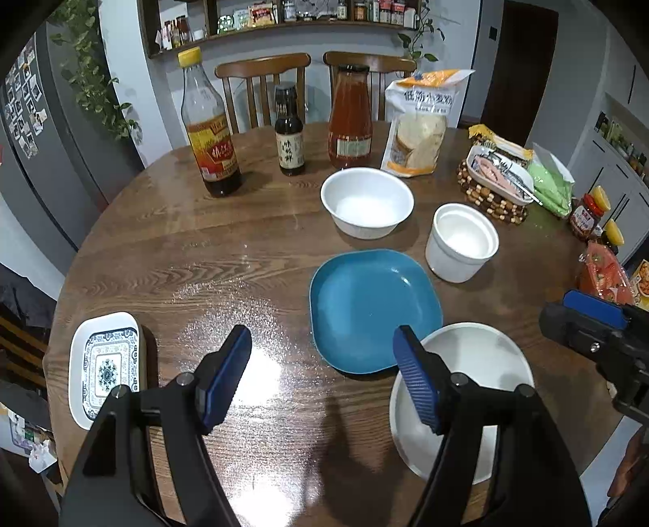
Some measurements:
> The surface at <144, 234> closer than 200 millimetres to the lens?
no
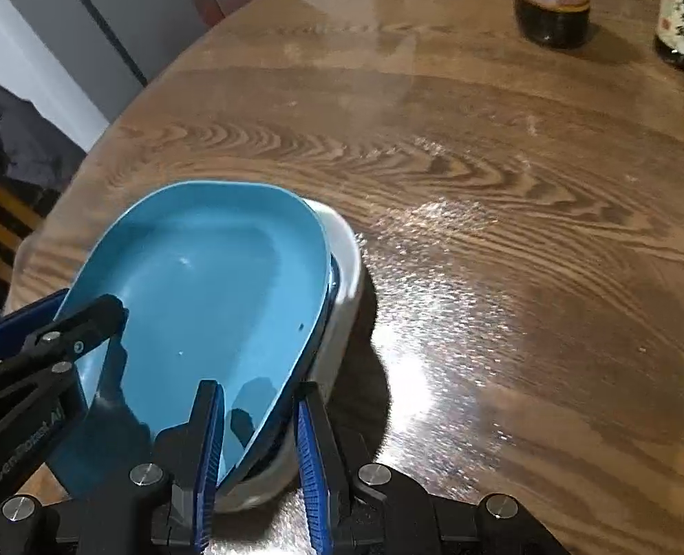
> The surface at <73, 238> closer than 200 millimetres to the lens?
no
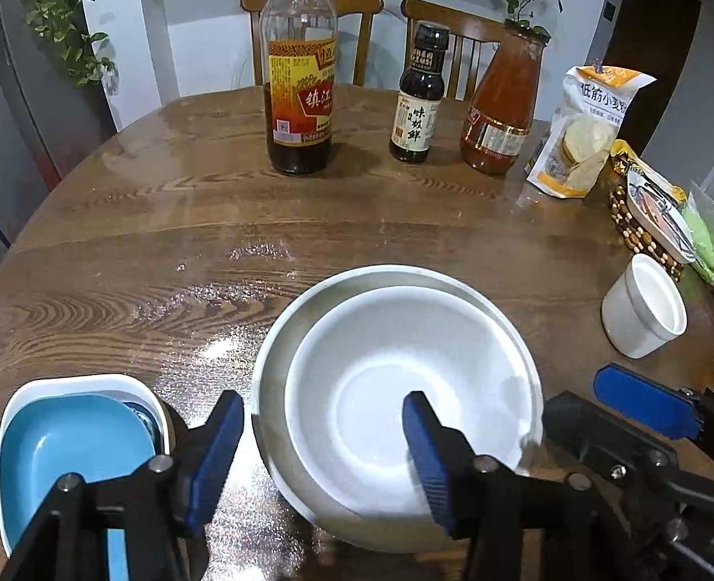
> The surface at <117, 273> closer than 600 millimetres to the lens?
yes
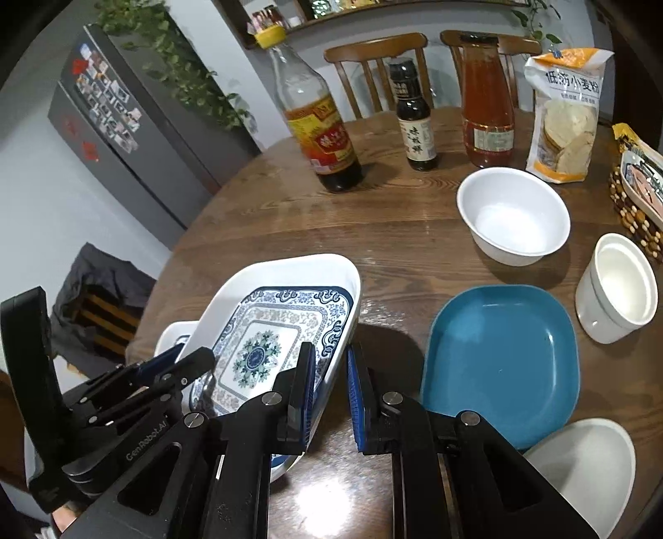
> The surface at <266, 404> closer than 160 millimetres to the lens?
yes
